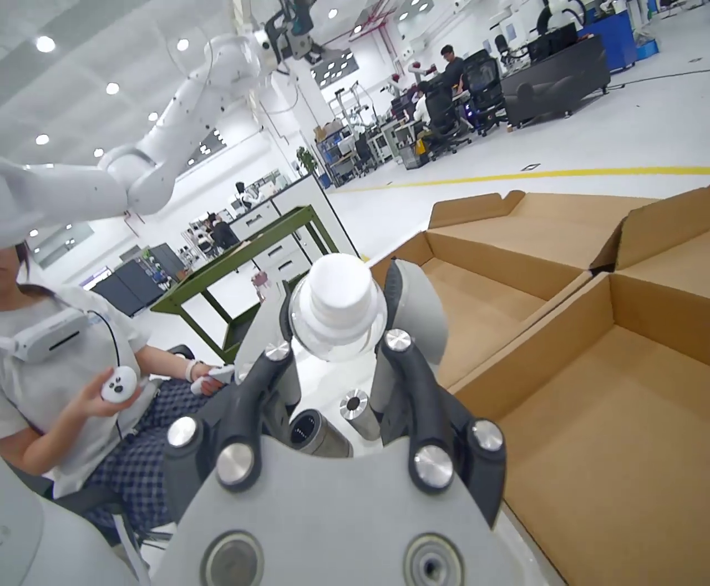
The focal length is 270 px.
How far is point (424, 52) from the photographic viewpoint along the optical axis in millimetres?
5611

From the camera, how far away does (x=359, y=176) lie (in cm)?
618.6

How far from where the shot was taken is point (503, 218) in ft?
1.743

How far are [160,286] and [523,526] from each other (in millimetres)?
6259

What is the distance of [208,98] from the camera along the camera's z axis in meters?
0.547

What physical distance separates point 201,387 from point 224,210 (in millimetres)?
6205

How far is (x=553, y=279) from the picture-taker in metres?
0.294

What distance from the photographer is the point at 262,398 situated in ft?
0.249

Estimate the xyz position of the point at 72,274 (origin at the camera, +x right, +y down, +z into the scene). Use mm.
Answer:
(-5666, -175, 5425)

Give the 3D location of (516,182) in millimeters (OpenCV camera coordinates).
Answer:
(1406, -804, 2045)

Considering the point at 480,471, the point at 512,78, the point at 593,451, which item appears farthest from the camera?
the point at 512,78

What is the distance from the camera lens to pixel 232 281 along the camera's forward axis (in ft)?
14.635

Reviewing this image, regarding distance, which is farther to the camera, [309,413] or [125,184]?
[125,184]

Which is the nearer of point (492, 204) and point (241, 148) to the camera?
point (492, 204)

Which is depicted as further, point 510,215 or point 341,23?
point 341,23

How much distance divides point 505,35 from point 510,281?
449.1 centimetres

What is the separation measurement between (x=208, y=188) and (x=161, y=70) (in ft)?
7.401

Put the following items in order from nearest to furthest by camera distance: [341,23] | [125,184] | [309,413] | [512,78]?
1. [309,413]
2. [125,184]
3. [512,78]
4. [341,23]

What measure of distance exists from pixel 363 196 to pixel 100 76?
4.438m

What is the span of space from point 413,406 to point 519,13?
4.614 m

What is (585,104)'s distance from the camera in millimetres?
2727

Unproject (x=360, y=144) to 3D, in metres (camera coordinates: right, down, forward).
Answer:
(0.419, -3.102, 5.859)

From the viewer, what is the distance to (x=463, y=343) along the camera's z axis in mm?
349
